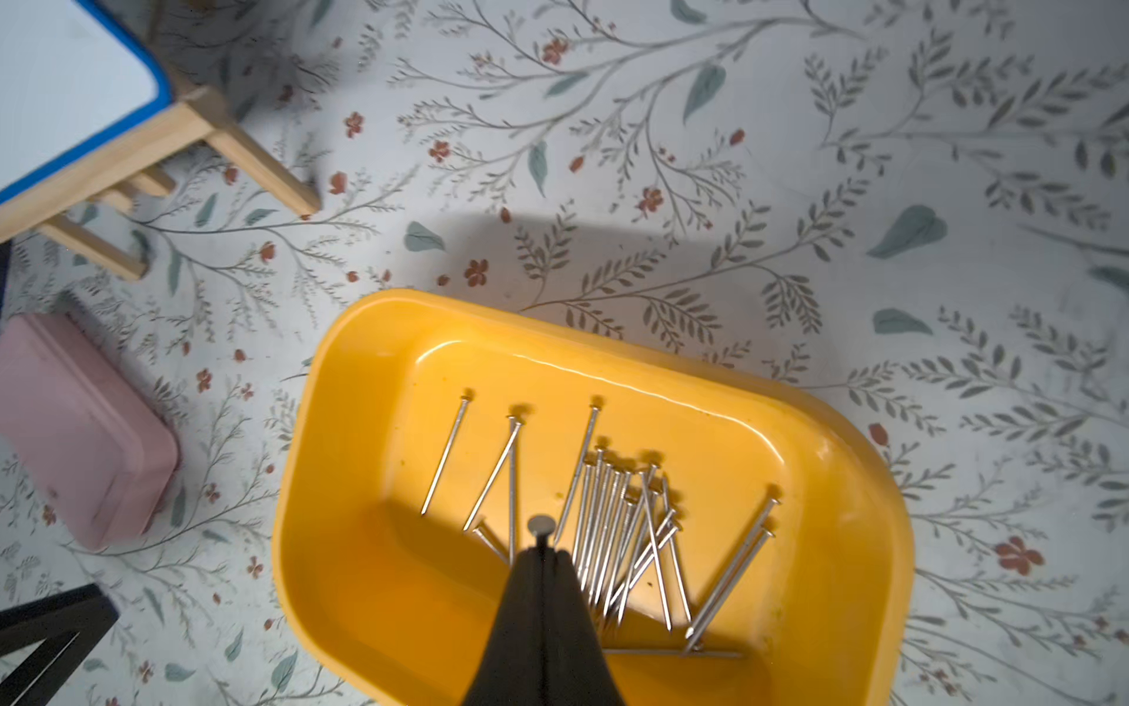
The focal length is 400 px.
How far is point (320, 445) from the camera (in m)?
0.205
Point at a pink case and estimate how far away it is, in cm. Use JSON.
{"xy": [96, 447], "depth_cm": 29.4}
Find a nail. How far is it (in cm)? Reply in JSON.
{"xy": [448, 442], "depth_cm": 23.9}
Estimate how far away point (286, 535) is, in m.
0.196
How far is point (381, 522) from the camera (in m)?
0.243
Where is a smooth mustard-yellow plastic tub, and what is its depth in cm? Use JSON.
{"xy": [390, 584], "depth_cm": 22.5}
